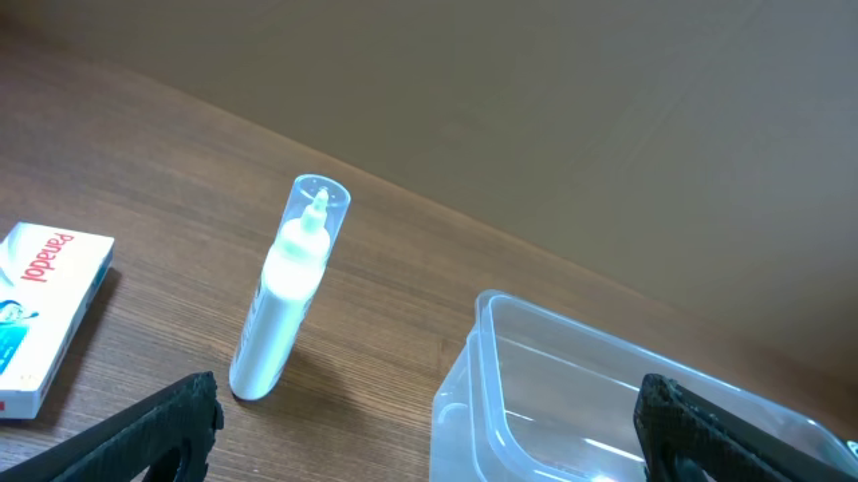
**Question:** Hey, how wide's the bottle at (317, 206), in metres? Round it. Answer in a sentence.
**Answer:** The real width of the bottle at (317, 206) is roughly 0.03 m.

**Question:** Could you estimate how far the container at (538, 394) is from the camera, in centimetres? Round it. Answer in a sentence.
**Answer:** The container at (538, 394) is at a depth of 31 cm.

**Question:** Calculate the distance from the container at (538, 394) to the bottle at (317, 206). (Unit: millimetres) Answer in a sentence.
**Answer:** The container at (538, 394) and the bottle at (317, 206) are 208 mm apart.

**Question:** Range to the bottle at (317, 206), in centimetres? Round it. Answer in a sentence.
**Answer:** The bottle at (317, 206) is at a depth of 22 cm.

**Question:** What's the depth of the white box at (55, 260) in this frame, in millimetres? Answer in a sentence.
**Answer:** The white box at (55, 260) is at a depth of 248 mm.

